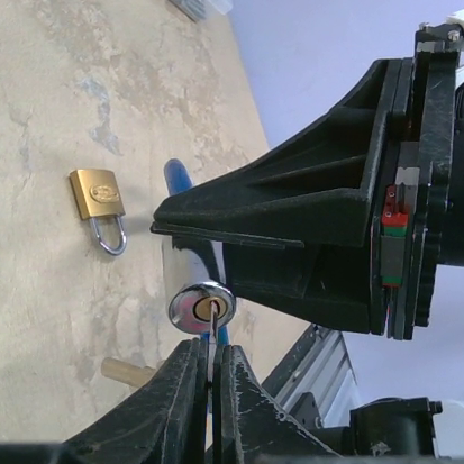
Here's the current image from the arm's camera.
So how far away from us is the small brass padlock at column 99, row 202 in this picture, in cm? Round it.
31 cm
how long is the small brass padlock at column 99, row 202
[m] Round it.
0.06 m
